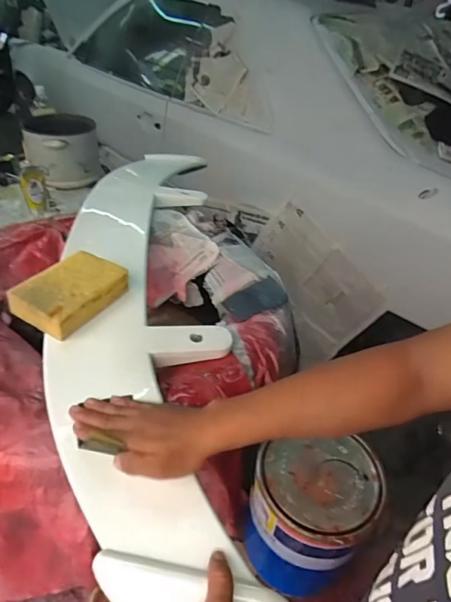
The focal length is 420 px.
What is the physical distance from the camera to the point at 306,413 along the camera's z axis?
0.456m

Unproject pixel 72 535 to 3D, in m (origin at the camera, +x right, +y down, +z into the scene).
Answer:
(-0.189, 0.289, 0.524)

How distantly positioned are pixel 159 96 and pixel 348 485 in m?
2.047

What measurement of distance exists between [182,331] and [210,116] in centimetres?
145.9

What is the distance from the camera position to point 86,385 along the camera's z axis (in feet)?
1.913

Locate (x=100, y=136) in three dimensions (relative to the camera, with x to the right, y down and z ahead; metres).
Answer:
(-0.787, -1.034, 2.672)

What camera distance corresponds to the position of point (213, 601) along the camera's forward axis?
382mm

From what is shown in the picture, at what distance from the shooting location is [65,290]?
2.068 ft

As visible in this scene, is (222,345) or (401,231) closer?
(222,345)

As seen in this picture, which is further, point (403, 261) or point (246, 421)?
point (403, 261)

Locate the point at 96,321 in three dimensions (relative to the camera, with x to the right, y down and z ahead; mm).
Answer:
(-193, 31, 635)

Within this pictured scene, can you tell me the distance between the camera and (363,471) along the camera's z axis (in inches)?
21.50

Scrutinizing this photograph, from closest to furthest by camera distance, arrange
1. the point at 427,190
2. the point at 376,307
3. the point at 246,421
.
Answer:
1. the point at 246,421
2. the point at 427,190
3. the point at 376,307

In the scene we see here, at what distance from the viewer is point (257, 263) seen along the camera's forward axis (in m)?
0.846

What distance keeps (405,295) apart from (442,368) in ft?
3.518

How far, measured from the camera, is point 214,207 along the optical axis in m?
1.899

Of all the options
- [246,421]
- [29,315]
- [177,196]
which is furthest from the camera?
[177,196]

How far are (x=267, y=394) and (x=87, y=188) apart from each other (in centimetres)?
125.6

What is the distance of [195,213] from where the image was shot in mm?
942

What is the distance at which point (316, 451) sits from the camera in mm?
562

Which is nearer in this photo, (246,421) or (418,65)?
(246,421)

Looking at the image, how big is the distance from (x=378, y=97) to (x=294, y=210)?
44.5 centimetres

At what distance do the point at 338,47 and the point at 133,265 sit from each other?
1198 mm
